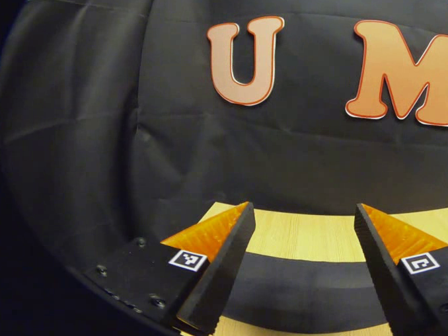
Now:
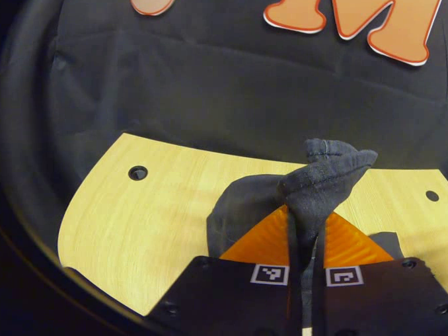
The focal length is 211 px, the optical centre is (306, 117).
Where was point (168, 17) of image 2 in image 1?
[262, 108]
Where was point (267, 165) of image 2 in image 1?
[347, 219]
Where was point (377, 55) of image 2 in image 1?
[423, 125]
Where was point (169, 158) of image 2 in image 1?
[266, 221]
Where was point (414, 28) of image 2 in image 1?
[445, 99]
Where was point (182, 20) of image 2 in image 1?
[277, 112]
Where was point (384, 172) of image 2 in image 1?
[440, 211]
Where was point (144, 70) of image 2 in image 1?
[237, 150]
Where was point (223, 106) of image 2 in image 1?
[313, 178]
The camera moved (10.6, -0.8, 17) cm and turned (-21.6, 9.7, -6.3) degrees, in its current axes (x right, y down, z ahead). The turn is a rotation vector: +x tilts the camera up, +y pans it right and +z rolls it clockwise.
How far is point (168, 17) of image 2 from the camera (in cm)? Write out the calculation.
Same point in image 1: (262, 108)
Lens distortion: too large to triangulate
Depth ≈ 36.2 cm
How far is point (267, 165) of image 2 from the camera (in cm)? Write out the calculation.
Same point in image 1: (347, 219)
Lens distortion: too large to triangulate
Depth ≈ 58.6 cm
